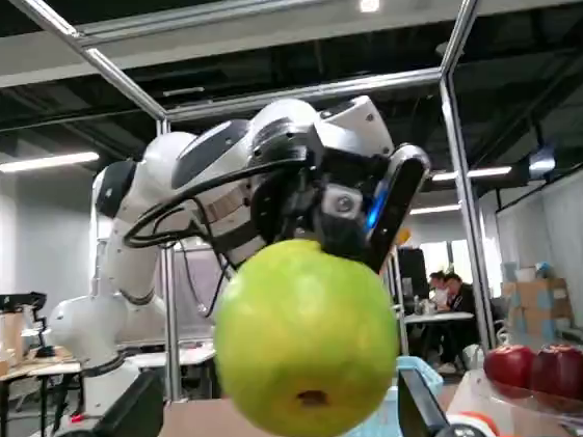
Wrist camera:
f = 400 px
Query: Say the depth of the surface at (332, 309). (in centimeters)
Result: 14.9 centimeters
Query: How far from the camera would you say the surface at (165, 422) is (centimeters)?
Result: 123.2 centimeters
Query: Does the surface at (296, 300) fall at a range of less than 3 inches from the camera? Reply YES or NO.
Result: NO
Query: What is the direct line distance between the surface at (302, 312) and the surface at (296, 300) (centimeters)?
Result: 0.6 centimeters
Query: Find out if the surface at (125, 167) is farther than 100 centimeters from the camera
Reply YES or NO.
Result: NO
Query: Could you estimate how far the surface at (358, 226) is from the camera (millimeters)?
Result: 208 millimeters
